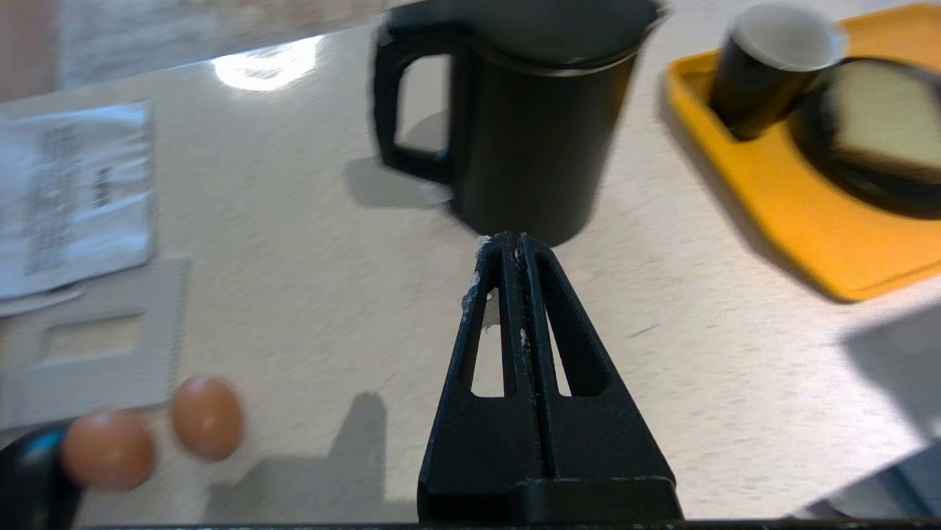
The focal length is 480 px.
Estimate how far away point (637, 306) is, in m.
0.391
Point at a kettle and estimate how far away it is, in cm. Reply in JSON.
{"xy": [530, 118], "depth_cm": 29.1}
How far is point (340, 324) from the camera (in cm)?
37.5
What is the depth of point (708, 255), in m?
0.414
